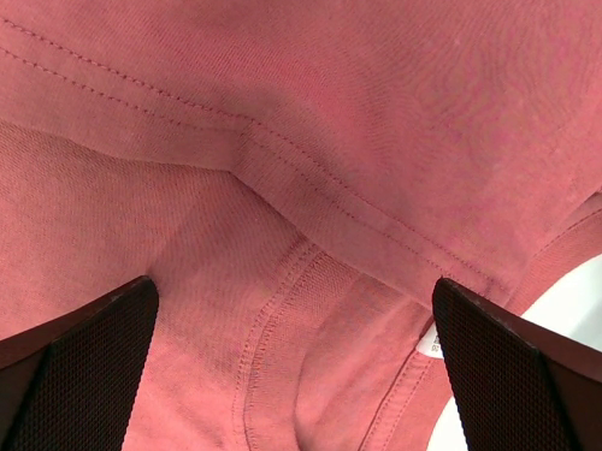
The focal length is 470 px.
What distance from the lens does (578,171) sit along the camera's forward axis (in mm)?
163

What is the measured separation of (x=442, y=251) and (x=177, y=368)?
0.335 feet

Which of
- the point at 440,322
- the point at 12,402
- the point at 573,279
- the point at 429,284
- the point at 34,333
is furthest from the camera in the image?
the point at 573,279

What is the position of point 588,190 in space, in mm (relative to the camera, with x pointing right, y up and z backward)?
(102, 12, -167)

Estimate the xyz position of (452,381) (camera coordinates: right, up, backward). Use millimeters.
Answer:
(42, -44, -131)

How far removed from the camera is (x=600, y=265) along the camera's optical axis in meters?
0.19

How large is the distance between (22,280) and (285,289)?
0.266 ft

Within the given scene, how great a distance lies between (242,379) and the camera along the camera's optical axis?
17.3 cm

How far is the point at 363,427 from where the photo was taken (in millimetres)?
202

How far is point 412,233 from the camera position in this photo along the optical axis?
6.27 inches

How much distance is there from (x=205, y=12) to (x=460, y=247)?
0.11 meters

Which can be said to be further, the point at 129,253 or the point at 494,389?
the point at 129,253

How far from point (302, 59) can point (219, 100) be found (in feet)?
0.08

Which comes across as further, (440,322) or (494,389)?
(440,322)

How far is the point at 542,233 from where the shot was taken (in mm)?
173

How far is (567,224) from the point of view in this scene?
0.17 meters

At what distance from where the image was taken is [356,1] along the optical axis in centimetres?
12.5

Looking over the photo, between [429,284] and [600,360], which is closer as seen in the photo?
[600,360]

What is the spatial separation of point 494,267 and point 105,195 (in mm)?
135

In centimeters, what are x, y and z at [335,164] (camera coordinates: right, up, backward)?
(1.0, 1.8, -14.1)

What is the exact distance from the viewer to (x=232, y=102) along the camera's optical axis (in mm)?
126

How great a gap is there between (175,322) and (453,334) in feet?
0.29

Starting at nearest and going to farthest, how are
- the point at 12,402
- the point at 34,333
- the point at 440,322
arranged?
the point at 12,402
the point at 34,333
the point at 440,322
